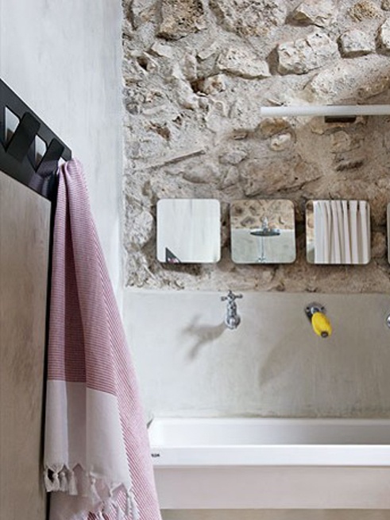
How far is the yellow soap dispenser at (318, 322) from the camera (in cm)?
195.8
